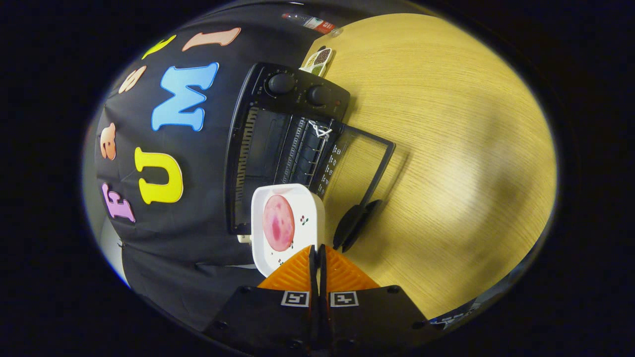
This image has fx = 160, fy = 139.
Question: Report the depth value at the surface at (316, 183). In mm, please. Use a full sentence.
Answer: Along the camera's viewing axis, the surface at (316, 183) is 296 mm out.

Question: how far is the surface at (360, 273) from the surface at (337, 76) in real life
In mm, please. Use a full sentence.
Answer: The surface at (337, 76) and the surface at (360, 273) are 397 mm apart.

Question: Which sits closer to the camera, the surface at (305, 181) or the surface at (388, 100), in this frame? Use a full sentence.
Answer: In the comparison between the surface at (305, 181) and the surface at (388, 100), the closer to the camera is the surface at (388, 100).

